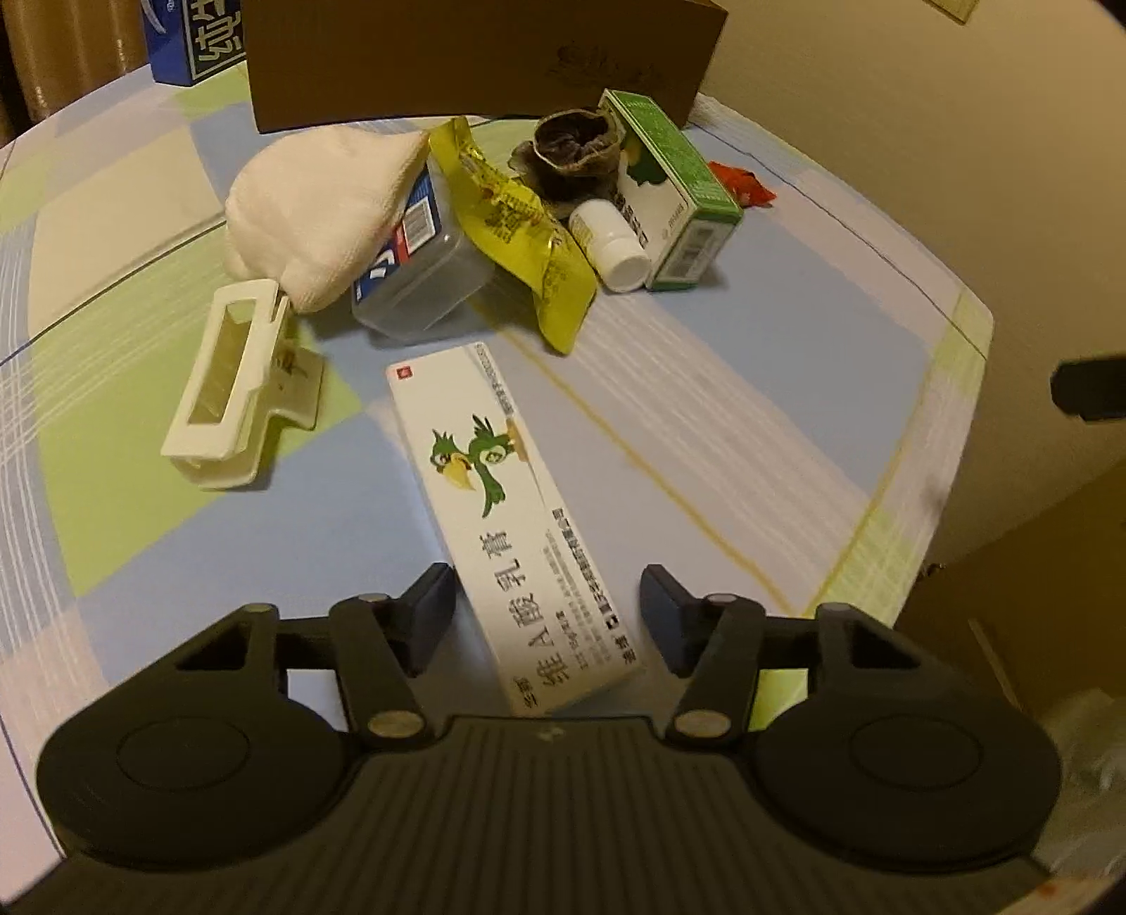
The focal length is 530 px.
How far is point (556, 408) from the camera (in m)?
0.211
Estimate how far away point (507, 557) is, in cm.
14.6
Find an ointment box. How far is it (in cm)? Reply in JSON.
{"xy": [504, 519], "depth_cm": 15.0}
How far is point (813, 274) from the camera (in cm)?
29.5
